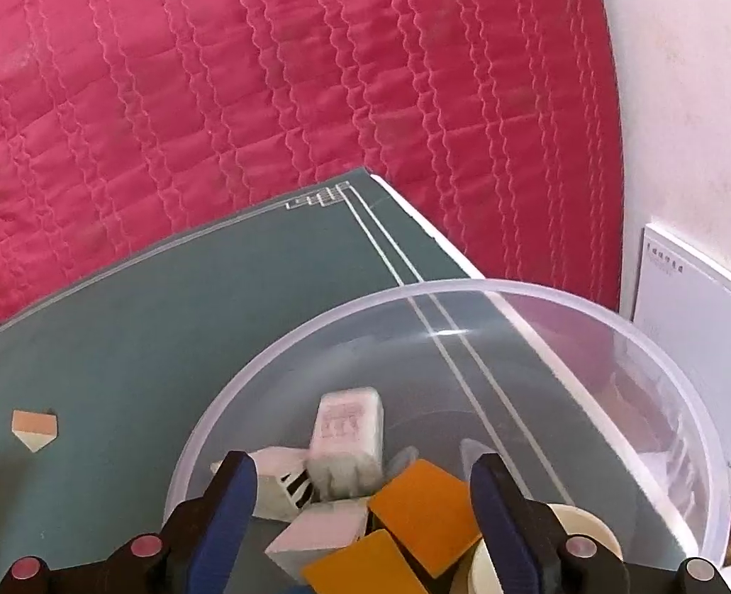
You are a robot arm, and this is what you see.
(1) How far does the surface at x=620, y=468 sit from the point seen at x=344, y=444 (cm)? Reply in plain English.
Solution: Looks like 12.1 cm.
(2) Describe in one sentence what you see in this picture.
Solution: My gripper is over a clear plastic bowl holding orange and whitish blocks and other small items on a dark green surface with pale lines, with a quilted pinkish-red cloth and a pale wall behind.
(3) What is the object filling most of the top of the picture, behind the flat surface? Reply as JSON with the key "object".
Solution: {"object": "quilted pinkish-red cloth"}
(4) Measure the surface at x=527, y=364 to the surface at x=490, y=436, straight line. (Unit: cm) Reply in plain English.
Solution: It comes to 5.2 cm.
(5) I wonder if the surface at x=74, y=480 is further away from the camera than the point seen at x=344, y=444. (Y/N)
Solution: Y
